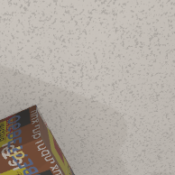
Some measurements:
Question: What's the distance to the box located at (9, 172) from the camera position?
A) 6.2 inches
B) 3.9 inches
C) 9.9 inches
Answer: A) 6.2 inches

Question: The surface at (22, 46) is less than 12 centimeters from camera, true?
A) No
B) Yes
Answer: A) No

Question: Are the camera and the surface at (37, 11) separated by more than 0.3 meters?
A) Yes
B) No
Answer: B) No

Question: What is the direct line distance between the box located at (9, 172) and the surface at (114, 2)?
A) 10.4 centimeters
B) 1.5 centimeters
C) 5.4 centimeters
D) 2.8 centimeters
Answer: A) 10.4 centimeters

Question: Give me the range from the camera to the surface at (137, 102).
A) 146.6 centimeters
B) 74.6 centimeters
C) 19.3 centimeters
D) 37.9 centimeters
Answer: C) 19.3 centimeters

